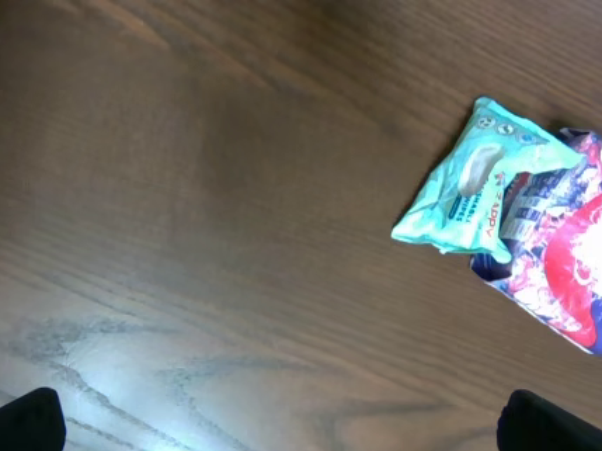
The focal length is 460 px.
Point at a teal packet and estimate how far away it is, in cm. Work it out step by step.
Pixel: (451, 219)
Edges: (450, 251), (533, 124)
Size in pixels = √((533 − 450)² + (251 − 124)²) = 152 px
Actual size ≈ 10.5 cm
Distance from the camera = focal length × actual size / size in pixels = 460 × 10.5 / 152 = 31.8 cm
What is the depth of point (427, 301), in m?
0.35
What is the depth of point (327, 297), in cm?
33.7
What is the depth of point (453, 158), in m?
0.33
